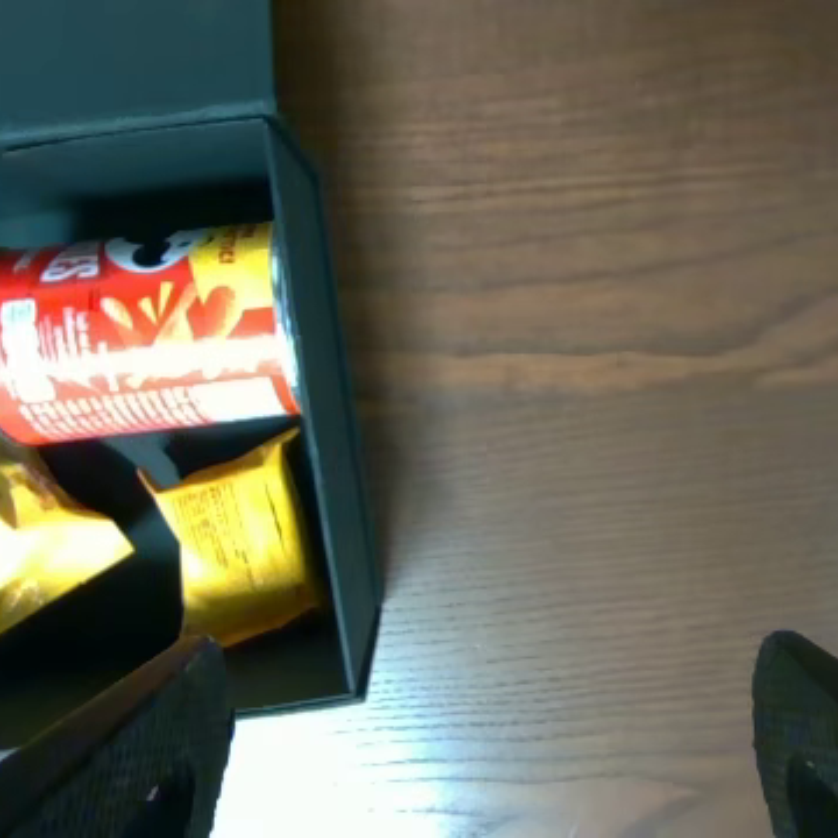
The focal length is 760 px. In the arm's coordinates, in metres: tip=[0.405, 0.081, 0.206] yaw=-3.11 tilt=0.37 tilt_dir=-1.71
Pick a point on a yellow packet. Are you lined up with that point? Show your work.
Yellow packet: at (29, 545)
Going straight down, the gripper lands at: (448, 465)
Gap right in the image ≈ -0.149 m
Gap up in the image ≈ -0.023 m
Image right, in the arm's axes = (cos(yaw), sin(yaw)) = (cos(-3.11), sin(-3.11)) = (-1.000, -0.032)
Image up, in the arm's axes = (-sin(yaw), cos(yaw)) = (0.032, -1.000)
Move = gap right · image right + gap up · image up = -0.149 · (-1.000, -0.032) + (-0.023) · (0.032, -1.000) = (0.148, 0.028) m
Target = tip + move = (0.405, 0.081) + (0.148, 0.028) = (0.553, 0.109) m
Length of the move = √(0.148² + 0.028²) = 0.151 m
Lined up (within 0.02 m)? 0.151 ≥ 0.02, so no
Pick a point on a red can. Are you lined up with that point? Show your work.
Red can: at (122, 336)
Going straight down, the gripper lands at: (448, 465)
Gap right in the image ≈ -0.100 m
Gap up in the image ≈ 0.049 m
Image right, in the arm's axes = (cos(yaw), sin(yaw)) = (cos(-3.11), sin(-3.11)) = (-1.000, -0.032)
Image up, in the arm's axes = (-sin(yaw), cos(yaw)) = (0.032, -1.000)
Move = gap right · image right + gap up · image up = -0.100 · (-1.000, -0.032) + 0.049 · (0.032, -1.000) = (0.102, -0.046) m
Target = tip + move = (0.405, 0.081) + (0.102, -0.046) = (0.507, 0.035) m
Length of the move = √(0.102² + (-0.046)²) = 0.112 m
Lined up (within 0.02 m)? 0.112 ≥ 0.02, so no
